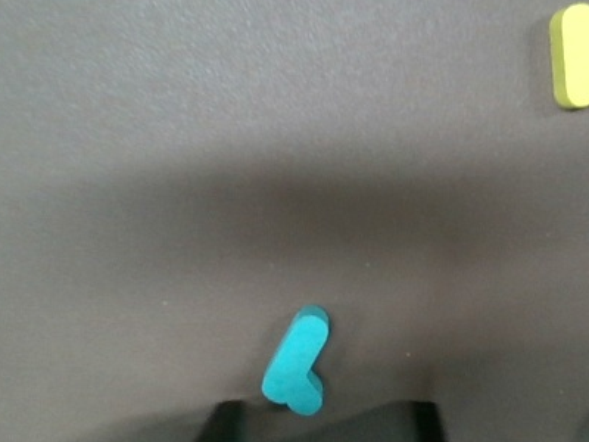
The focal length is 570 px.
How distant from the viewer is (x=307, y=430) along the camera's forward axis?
0.156m

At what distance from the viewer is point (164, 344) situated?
15.3 cm

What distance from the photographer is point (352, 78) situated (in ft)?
0.456

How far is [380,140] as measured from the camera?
0.463 feet

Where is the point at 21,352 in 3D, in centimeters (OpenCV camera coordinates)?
(-7.0, 3.4, 15.5)

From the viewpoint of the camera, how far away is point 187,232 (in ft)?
0.484

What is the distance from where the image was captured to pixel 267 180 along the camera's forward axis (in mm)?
144

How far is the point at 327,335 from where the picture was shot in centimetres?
14.4

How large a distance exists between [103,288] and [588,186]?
12.7 cm

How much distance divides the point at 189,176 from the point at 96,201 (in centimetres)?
2.4

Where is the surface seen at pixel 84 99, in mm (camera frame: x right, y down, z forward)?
(-50, -29, 143)

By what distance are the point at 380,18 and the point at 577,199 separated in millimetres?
69

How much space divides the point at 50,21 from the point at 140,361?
0.283 feet

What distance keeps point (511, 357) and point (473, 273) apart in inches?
1.05

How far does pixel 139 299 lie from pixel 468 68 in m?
0.102

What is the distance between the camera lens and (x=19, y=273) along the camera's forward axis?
151 millimetres

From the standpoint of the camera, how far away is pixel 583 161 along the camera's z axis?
140 mm

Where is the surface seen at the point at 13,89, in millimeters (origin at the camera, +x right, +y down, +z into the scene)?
(-66, -31, 143)
